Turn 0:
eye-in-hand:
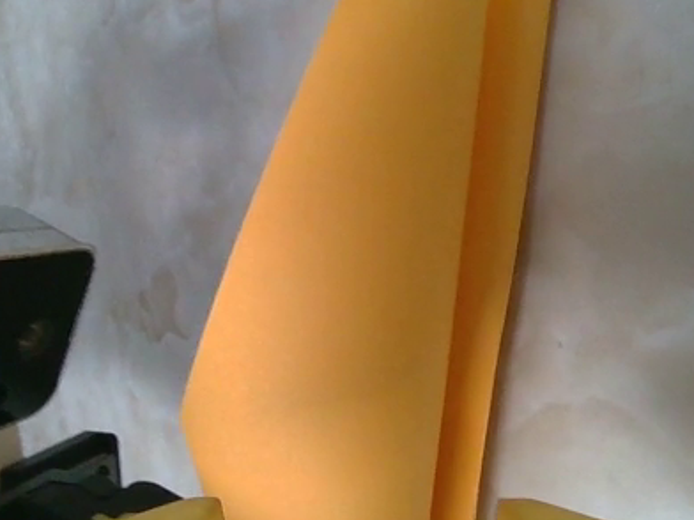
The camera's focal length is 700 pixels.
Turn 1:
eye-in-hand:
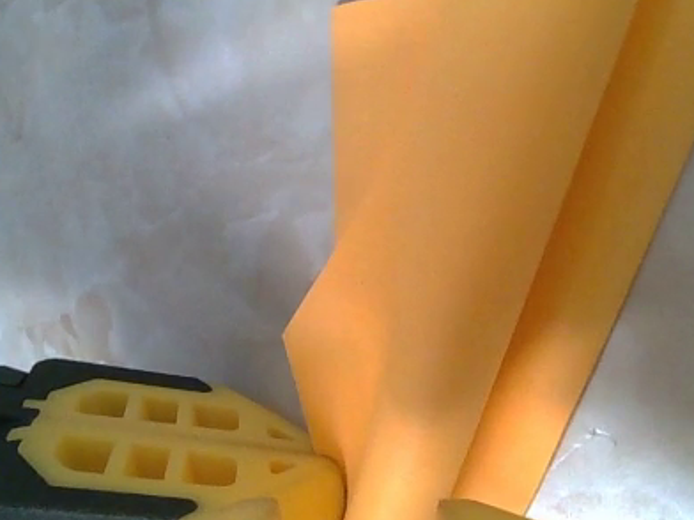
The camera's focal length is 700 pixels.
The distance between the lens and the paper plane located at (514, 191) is 91mm.
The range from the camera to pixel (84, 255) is 227mm.
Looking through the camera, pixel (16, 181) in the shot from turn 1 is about 256mm away.
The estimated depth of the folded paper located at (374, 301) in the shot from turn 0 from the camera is 101mm.
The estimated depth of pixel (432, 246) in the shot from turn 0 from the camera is 102mm.
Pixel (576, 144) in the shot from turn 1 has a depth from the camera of 89mm.
